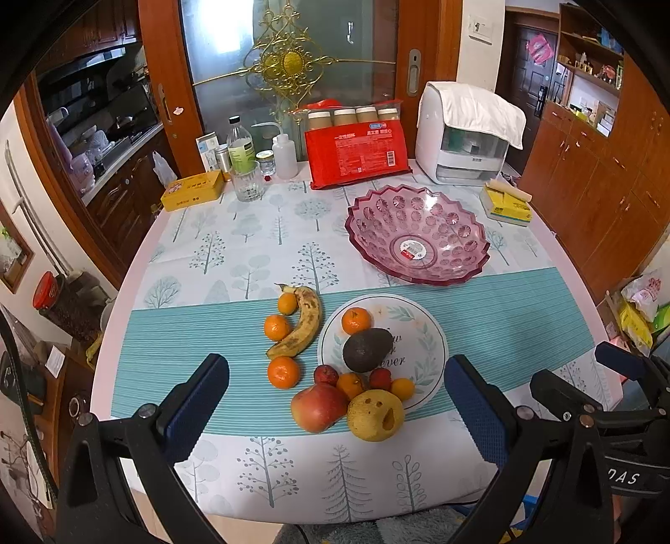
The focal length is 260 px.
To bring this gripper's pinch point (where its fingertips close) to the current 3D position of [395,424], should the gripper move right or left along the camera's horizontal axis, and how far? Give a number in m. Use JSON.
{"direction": "right", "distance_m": 0.074}

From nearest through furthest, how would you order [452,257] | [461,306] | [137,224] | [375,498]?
[375,498]
[461,306]
[452,257]
[137,224]

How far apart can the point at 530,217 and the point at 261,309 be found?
2.300 ft

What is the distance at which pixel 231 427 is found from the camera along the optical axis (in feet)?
1.006

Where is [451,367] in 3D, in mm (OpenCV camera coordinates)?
(54, 38, 105)

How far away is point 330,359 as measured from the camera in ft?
1.227

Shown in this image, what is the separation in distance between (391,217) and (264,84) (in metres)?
0.544

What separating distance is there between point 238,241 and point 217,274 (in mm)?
96

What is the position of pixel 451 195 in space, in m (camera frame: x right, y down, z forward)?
(0.325, -0.243, 0.630)

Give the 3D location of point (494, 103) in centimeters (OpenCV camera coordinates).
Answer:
(42.8, -48.1, 45.7)

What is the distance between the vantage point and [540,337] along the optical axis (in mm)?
368

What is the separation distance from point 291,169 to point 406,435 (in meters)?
0.685

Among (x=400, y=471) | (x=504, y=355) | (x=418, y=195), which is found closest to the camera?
(x=400, y=471)

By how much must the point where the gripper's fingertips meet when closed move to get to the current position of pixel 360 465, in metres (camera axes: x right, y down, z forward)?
(0.036, 0.205, 0.147)

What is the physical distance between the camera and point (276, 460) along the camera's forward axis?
0.923ft

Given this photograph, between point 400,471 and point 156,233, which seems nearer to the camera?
point 400,471

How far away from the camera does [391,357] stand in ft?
1.217

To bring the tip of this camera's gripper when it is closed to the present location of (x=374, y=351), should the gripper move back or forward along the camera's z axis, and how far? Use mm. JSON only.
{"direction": "forward", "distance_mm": 198}

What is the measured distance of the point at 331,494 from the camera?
0.252m

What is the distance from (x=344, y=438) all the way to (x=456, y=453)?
0.540ft

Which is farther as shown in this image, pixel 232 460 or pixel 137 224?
pixel 137 224

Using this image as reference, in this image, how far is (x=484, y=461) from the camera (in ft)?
0.845

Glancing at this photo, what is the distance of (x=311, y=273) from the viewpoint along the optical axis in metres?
0.472

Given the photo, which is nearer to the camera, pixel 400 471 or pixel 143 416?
pixel 143 416

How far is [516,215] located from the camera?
0.540 m

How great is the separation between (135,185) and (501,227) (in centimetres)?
194.6

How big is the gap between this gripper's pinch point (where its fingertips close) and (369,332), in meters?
0.222
